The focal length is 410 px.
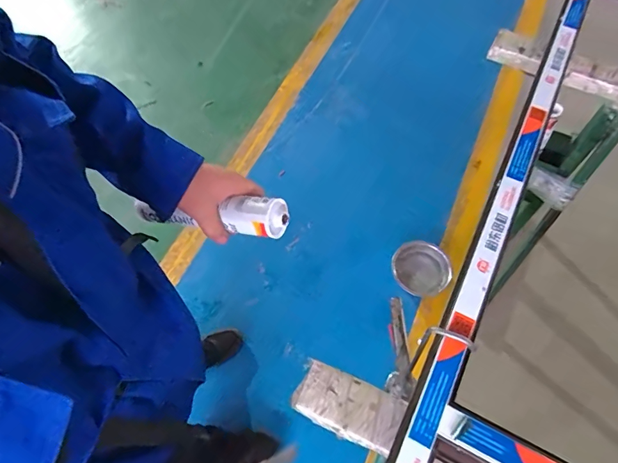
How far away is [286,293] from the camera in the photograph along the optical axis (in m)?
1.49

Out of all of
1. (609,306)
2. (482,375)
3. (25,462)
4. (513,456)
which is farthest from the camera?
(609,306)

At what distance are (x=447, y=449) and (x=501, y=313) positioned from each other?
3.511 ft

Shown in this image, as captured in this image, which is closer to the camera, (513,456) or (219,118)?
(513,456)

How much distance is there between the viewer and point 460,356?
473 millimetres

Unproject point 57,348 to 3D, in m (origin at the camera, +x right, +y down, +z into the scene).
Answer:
(-0.157, 0.073, 0.257)

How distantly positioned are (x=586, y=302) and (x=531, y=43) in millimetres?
1109

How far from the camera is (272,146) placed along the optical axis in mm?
1949

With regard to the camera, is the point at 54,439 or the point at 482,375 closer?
the point at 54,439

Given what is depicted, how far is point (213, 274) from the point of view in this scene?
1503mm

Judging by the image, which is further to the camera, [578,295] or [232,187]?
[578,295]

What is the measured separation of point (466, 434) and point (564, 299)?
1.36 m

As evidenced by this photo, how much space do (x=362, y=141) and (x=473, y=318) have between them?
1569mm

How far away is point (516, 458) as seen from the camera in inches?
16.82

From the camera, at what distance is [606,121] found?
852mm

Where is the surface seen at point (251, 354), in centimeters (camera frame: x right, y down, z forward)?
(-18.6, 40.0, 133.7)

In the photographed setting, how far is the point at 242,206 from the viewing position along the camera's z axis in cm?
50.3

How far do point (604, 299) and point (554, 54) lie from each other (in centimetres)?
116.0

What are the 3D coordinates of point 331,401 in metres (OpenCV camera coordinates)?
(0.028, 0.214, 0.516)

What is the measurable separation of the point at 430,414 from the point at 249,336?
3.237 feet

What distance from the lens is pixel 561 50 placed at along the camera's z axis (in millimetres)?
752

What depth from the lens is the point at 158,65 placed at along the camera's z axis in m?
2.29

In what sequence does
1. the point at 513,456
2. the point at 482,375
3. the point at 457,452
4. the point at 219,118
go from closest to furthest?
the point at 513,456, the point at 457,452, the point at 482,375, the point at 219,118
